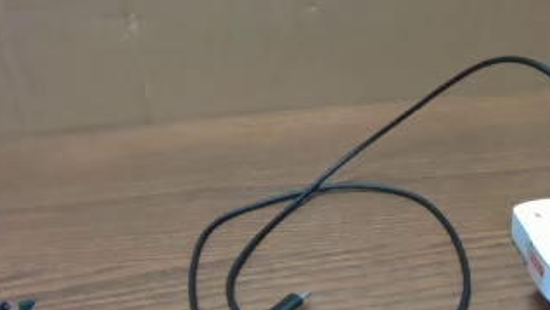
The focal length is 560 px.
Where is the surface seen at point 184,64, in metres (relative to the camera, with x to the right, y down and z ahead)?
(-0.100, -0.100, 0.625)

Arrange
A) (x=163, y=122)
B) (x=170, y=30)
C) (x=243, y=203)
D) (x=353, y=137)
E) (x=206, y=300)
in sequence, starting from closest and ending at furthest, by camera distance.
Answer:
1. (x=206, y=300)
2. (x=243, y=203)
3. (x=353, y=137)
4. (x=170, y=30)
5. (x=163, y=122)

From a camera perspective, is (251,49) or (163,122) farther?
(163,122)

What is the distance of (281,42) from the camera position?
60.9 centimetres

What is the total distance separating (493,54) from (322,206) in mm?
294

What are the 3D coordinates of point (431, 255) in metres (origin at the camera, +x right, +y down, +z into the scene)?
(0.111, 0.070, 0.393)

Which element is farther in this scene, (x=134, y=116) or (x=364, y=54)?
(x=134, y=116)

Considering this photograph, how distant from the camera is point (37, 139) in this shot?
652 mm

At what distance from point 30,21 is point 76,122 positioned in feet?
0.400

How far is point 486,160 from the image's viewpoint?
49.8 centimetres

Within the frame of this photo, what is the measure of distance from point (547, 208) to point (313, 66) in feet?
1.072

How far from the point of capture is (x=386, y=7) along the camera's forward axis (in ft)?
1.925

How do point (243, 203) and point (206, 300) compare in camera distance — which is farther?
point (243, 203)

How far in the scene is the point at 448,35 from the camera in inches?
23.56

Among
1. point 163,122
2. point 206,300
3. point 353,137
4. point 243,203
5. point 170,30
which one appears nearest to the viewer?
point 206,300

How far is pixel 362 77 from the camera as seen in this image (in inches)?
24.56

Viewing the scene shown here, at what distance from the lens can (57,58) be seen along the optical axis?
0.627 m

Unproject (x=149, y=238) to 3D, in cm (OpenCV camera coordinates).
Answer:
(-9.8, 6.5, 45.2)

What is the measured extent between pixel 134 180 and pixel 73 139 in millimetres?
143

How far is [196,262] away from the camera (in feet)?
1.361

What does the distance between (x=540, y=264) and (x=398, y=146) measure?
242 mm

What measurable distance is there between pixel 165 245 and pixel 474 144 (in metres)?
0.298

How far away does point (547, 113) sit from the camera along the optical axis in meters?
0.563
